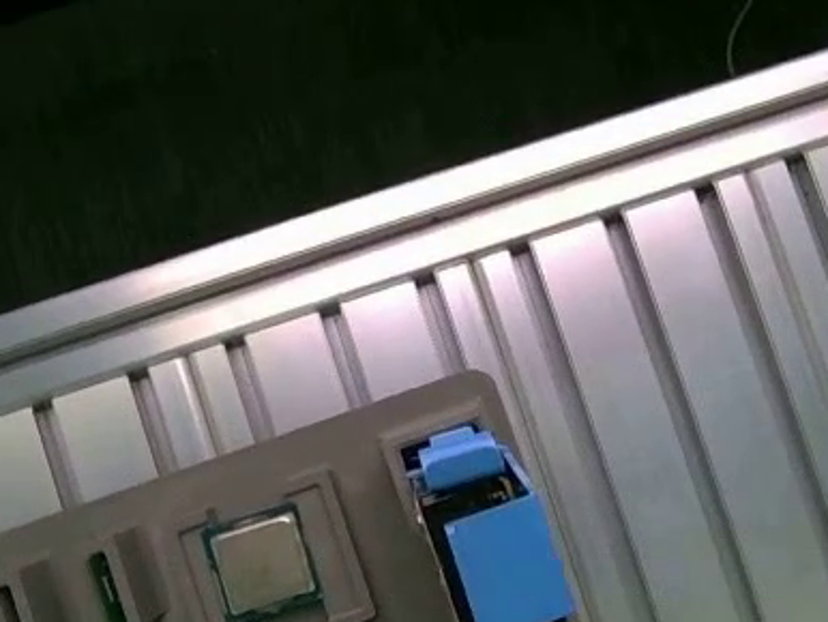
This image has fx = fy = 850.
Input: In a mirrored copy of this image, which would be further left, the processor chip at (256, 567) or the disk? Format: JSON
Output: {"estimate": "the disk"}
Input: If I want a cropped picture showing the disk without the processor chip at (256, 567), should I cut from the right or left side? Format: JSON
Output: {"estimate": "left"}
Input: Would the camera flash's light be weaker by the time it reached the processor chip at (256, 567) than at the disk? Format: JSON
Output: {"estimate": "yes"}
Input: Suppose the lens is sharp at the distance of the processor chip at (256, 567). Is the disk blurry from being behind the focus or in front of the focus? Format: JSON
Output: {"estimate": "in front of the focus"}
